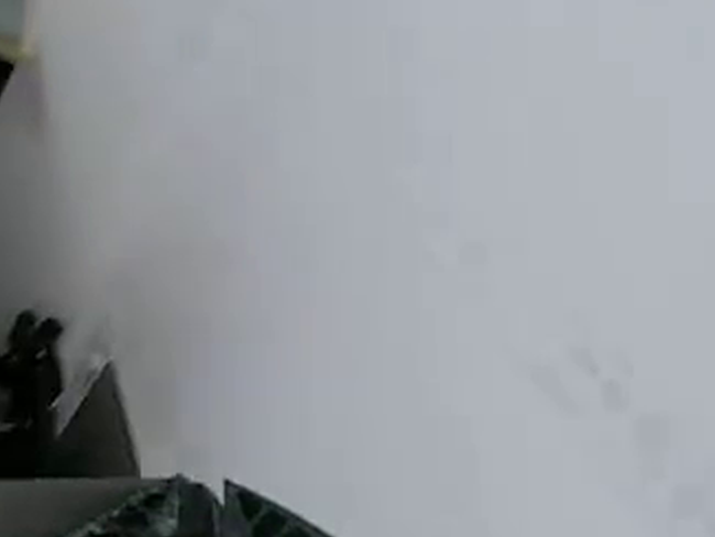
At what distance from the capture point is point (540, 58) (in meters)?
0.664

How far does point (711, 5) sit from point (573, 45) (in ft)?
0.319

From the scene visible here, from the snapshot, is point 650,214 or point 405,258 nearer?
point 650,214

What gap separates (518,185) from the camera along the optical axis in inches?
25.88

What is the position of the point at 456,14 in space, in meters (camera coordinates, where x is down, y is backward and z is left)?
(-0.183, -0.745, -0.070)

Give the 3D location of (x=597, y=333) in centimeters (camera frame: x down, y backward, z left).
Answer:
(3.7, -57.9, -13.5)

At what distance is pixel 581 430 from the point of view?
0.574 m

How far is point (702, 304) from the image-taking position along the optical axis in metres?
0.526

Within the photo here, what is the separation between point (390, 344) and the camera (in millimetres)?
732

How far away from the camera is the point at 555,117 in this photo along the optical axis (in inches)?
25.23

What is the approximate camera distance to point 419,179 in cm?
74.2

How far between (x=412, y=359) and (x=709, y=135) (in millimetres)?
254

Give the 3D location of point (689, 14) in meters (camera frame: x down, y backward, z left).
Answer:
(-0.137, -0.573, -0.179)

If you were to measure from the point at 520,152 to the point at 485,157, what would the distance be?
34 mm

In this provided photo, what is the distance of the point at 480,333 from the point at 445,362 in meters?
0.037

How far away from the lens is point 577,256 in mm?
603

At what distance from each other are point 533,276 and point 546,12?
0.570ft

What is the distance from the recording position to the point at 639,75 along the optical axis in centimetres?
59.4

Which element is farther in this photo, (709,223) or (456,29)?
(456,29)

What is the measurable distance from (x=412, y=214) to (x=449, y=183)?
1.64 inches
